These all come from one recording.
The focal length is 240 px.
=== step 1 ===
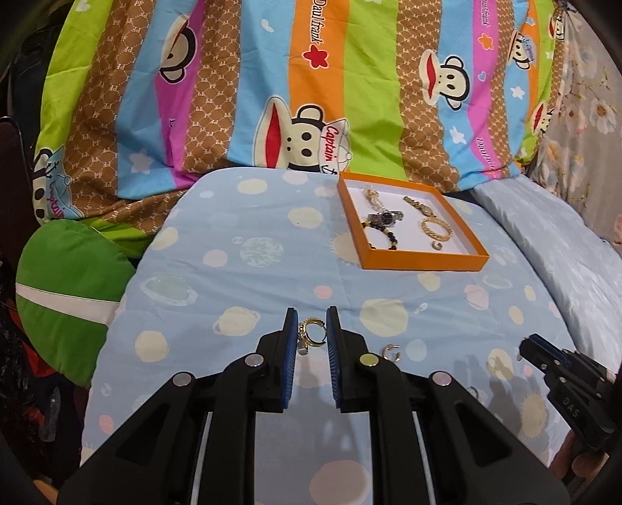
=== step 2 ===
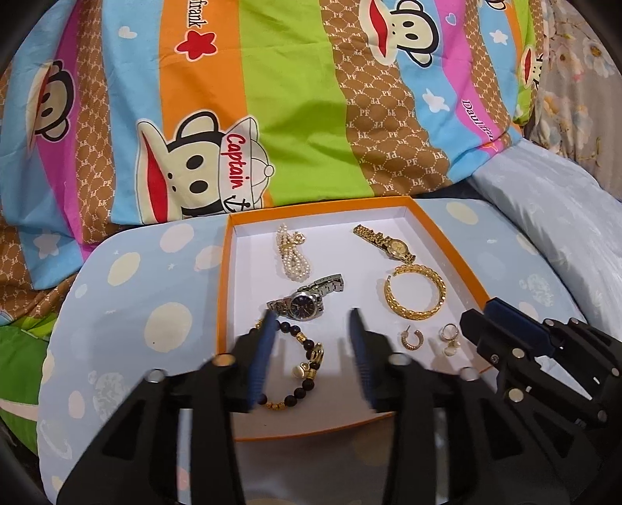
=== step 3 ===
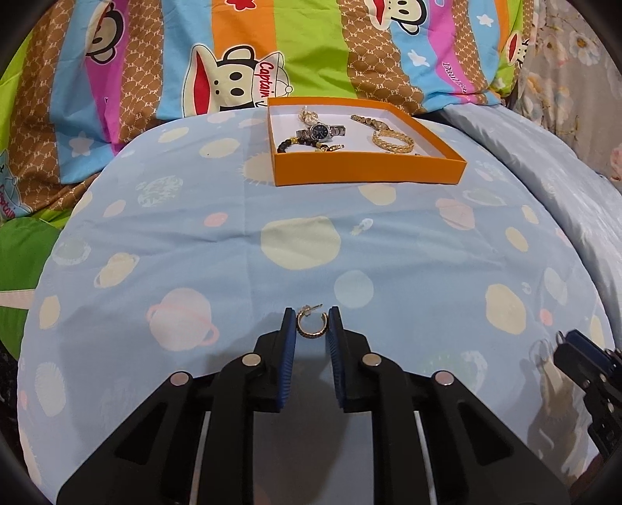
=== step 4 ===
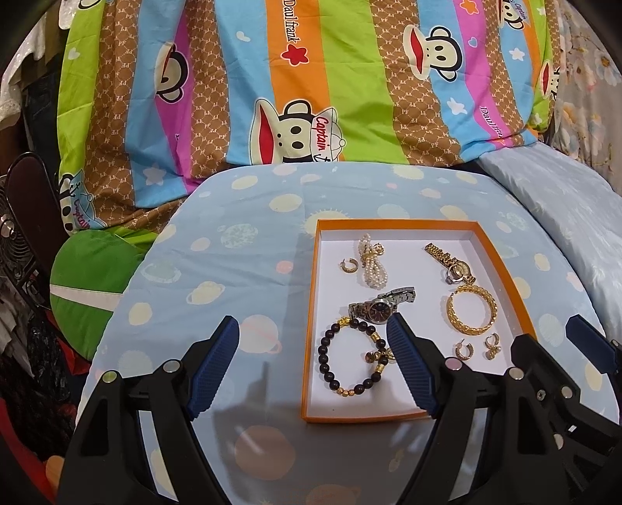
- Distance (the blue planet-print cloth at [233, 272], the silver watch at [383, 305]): 16.4 cm
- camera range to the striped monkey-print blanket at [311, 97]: 46.1 cm
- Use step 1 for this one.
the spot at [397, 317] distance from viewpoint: 23.2 cm
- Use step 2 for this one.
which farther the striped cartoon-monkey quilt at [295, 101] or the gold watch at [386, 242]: the striped cartoon-monkey quilt
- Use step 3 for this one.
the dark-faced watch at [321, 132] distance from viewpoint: 25.9 cm
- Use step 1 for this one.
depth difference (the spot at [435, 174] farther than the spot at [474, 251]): 18.2 cm
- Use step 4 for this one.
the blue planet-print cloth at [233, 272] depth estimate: 26.1 cm
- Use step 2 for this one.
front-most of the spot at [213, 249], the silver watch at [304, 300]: the silver watch at [304, 300]
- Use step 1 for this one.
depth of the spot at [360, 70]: 44.4 cm
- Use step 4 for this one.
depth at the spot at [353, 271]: 24.8 cm
